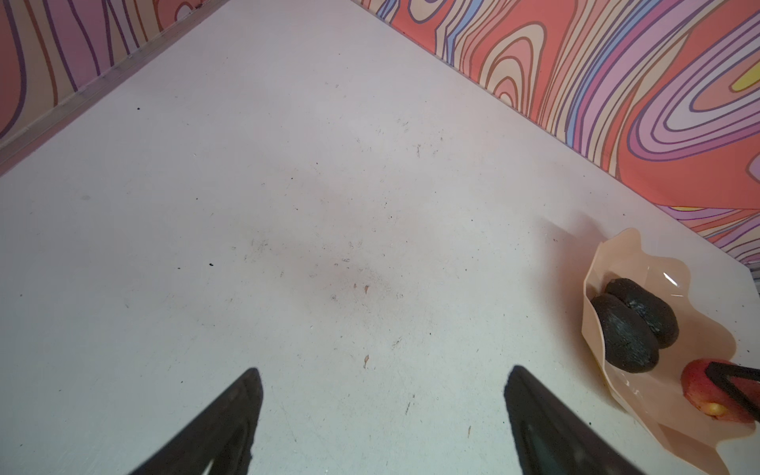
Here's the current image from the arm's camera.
Q: In a top-bottom mirrored copy of this photo, which side shows the fruit bowl seen at 690,434, right or left?
A: right
Q: Would the avocado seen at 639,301 be right of centre in a horizontally flipped copy of this image?
A: no
